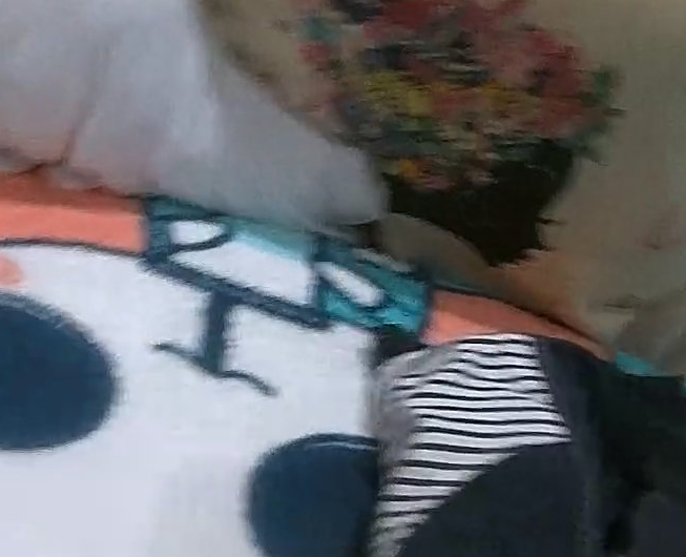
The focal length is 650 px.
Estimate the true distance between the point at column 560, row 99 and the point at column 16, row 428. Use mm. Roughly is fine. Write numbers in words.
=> Two hundred seventy-one millimetres
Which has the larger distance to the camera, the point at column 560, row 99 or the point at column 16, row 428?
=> The point at column 560, row 99
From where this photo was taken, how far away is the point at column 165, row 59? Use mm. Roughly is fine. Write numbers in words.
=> Three hundred eight millimetres
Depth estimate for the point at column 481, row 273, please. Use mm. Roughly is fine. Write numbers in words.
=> Three hundred seventy-eight millimetres
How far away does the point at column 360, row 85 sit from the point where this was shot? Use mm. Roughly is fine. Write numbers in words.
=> Three hundred sixteen millimetres
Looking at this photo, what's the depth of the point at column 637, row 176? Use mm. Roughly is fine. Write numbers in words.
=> Three hundred three millimetres
